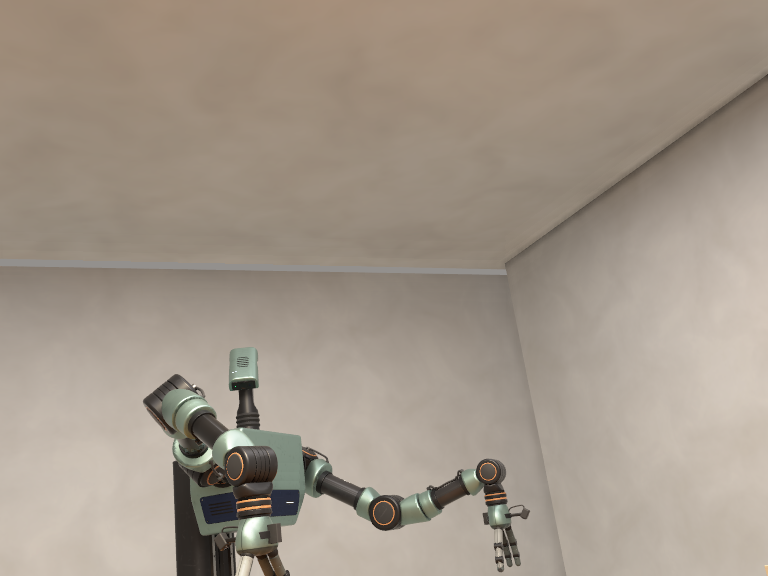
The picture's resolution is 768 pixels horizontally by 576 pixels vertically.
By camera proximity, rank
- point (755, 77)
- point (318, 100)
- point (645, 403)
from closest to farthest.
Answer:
1. point (318, 100)
2. point (755, 77)
3. point (645, 403)

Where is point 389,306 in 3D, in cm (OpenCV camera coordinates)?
(3.4, 11.5, 450.3)

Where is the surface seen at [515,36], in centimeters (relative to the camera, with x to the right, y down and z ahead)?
(45.3, -86.7, 249.2)

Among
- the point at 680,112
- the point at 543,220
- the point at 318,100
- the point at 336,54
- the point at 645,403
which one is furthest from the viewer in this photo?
the point at 543,220

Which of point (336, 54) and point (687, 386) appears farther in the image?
point (687, 386)

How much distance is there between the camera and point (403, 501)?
2005 mm

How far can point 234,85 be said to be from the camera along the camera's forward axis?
254.5 cm

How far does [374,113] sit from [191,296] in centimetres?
175.8

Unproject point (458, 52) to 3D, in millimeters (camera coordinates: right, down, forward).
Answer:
(261, -826, 2535)

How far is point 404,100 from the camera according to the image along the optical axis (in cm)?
277.3

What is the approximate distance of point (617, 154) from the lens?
11.288ft

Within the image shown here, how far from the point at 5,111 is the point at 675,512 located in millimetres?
3259

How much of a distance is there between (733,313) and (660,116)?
90.4 centimetres

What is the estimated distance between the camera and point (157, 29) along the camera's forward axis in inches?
87.74

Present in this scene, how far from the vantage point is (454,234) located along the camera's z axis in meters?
4.122

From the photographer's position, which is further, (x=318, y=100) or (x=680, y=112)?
(x=680, y=112)

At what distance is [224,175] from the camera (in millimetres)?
3138

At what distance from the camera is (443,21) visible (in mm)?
2369

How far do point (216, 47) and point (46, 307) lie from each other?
2.037 metres

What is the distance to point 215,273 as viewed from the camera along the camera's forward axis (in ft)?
13.604

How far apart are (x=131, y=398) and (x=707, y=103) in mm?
3082

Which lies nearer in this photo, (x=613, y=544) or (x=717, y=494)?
(x=717, y=494)

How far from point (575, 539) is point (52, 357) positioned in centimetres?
296.2
